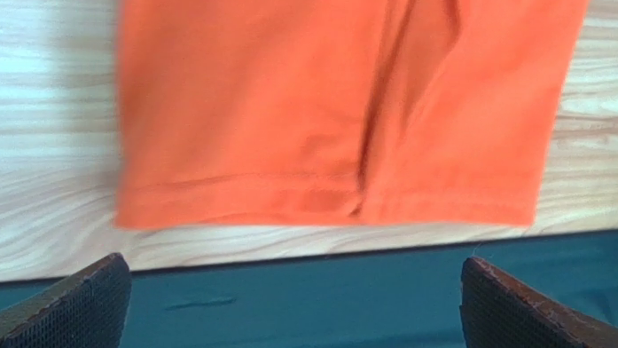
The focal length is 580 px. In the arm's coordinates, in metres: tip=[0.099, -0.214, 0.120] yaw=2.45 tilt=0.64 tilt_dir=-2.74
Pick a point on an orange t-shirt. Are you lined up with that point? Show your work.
Orange t-shirt: pixel (356, 4)
Spot straight below the gripper: (216, 170)
Error right in the picture ≈ 0.062 m
Error up in the picture ≈ 0.067 m
Picture right, in the arm's axes = (cos(yaw), sin(yaw)) = (cos(2.45), sin(2.45)) = (-0.770, 0.638)
Picture up, in the arm's axes = (-sin(yaw), cos(yaw)) = (-0.638, -0.770)
Move = error right × picture right + error up × picture up = 0.062 × (-0.770, 0.638) + 0.067 × (-0.638, -0.770) = (-0.090, -0.012) m
Goal = tip + move = (0.099, -0.214) + (-0.090, -0.012) = (0.009, -0.226) m
Distance to move = √((-0.090)² + (-0.012)²) = 0.091 m
Lined up (within 0.02 m)? 0.091 ≥ 0.02, so no
